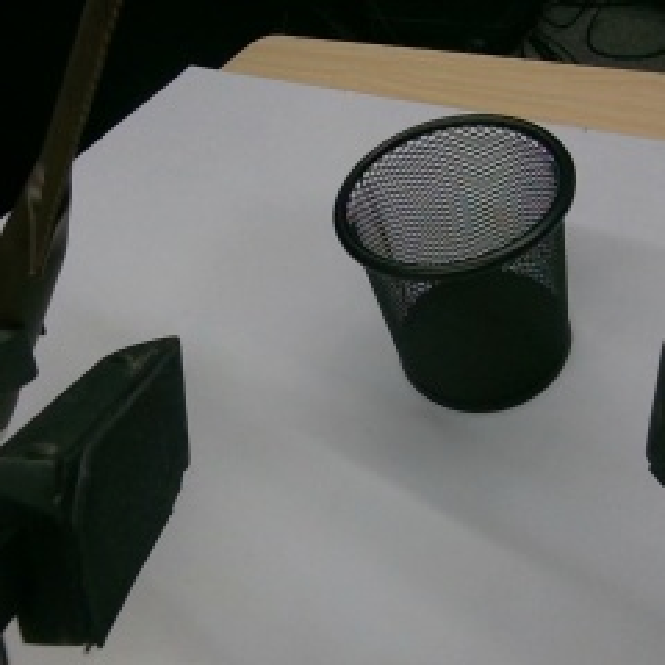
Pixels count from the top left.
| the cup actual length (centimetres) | 12.4 |
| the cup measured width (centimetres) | 7.8 |
